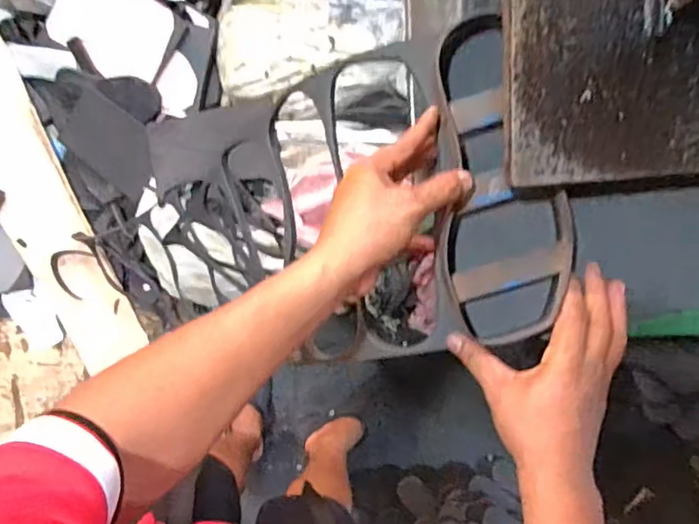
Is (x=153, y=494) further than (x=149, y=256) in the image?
No

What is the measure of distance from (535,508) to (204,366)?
0.873 ft

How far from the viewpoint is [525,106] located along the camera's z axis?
1.461 ft

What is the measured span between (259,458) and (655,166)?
0.99 metres

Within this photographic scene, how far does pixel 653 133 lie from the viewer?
17.99 inches

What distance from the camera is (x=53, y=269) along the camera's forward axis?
114.5 cm

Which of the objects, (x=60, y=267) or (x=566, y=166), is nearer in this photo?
(x=566, y=166)

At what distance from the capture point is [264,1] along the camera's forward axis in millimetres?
1002

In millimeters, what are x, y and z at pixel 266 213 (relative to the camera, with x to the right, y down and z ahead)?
(-161, -85, 1037)

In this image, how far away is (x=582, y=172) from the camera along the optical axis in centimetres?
45.1

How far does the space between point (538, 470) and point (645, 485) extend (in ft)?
3.83

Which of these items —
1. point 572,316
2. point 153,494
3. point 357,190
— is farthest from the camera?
point 572,316

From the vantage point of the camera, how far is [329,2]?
0.95 metres

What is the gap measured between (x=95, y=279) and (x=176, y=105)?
0.41m

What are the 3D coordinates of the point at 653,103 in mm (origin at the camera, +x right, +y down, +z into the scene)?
(200, -103, 456)

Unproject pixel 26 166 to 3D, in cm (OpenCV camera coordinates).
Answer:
(-68.9, -20.5, 111.6)

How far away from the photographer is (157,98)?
1.08 metres

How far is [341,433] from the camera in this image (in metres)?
1.14

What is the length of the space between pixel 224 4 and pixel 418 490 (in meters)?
1.07

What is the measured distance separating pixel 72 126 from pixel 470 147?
91.3 centimetres

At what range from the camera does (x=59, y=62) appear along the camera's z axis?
3.534 feet

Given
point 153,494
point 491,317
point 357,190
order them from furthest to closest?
1. point 491,317
2. point 357,190
3. point 153,494

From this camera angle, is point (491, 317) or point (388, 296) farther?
point (388, 296)
